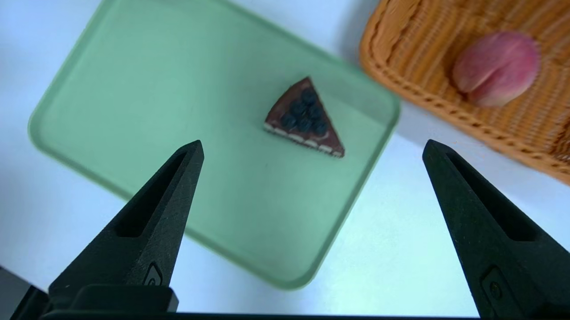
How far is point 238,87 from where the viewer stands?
0.352 meters

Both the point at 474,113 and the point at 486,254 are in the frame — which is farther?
the point at 474,113

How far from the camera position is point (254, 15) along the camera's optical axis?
1.164ft

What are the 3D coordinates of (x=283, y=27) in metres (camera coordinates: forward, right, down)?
(0.357, -0.004, -0.167)

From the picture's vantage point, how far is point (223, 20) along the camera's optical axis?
0.357 meters

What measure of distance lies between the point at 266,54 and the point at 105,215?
0.898 feet

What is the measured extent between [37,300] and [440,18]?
70.2 centimetres

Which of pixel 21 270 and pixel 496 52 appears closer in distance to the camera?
pixel 496 52

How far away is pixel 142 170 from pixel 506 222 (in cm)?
35.4

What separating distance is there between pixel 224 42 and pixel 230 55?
0.062 feet

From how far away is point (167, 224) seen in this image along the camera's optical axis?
0.277 ft

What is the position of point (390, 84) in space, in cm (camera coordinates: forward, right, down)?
(26.9, 9.6, -7.3)

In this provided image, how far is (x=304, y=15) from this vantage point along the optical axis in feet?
1.183

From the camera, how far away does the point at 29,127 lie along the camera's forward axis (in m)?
0.342

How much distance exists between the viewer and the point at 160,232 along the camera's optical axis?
7.9 cm

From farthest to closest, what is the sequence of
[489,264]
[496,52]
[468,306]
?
[468,306] > [496,52] > [489,264]

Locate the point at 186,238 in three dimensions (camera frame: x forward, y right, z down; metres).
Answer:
(0.341, -0.119, 0.090)

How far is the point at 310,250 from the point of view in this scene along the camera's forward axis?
33.8 centimetres

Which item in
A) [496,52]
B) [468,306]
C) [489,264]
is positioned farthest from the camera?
[468,306]

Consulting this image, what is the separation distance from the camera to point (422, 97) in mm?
268

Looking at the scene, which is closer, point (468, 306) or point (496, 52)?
point (496, 52)

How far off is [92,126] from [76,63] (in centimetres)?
8.2

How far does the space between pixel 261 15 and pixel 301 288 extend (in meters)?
0.335
